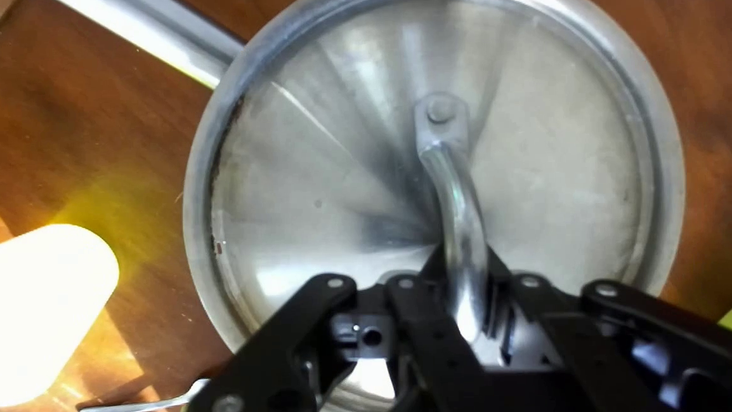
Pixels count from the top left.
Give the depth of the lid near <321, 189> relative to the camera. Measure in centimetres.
It's 17.3 cm away.
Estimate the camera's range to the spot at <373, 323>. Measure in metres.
About 0.110 m.
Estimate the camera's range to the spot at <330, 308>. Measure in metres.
It's 0.112 m away.
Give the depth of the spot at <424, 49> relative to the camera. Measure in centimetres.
About 16.0 cm from the camera.
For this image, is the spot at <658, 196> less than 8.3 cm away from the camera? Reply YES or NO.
NO.
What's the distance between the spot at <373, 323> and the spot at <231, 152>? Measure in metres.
Straight line: 0.092 m.
